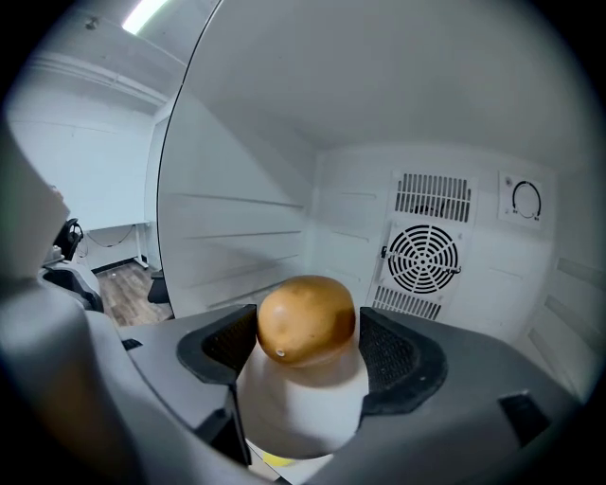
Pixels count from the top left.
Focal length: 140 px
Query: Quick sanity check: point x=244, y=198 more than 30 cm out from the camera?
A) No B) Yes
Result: A) No
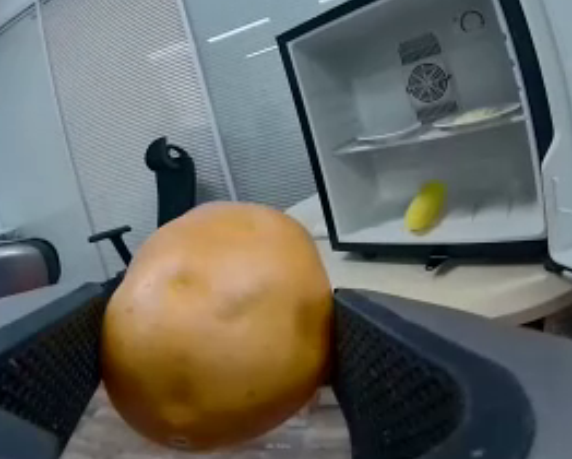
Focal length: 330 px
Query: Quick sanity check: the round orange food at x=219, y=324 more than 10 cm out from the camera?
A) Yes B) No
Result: B) No
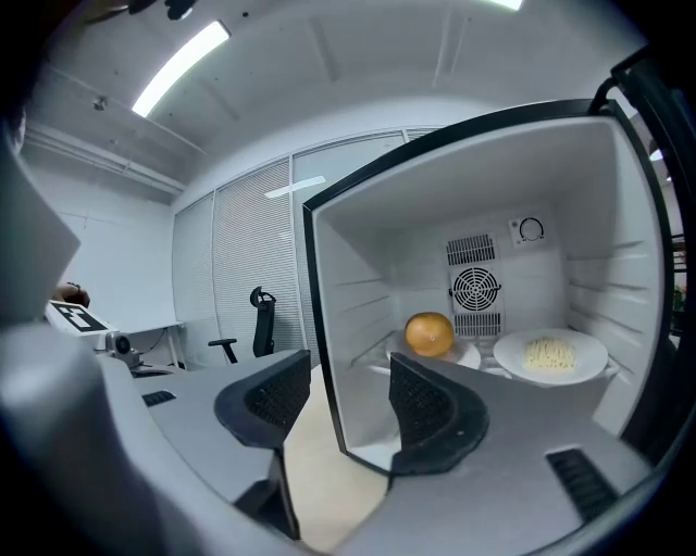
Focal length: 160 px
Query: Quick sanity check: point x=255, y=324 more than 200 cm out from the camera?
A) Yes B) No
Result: B) No
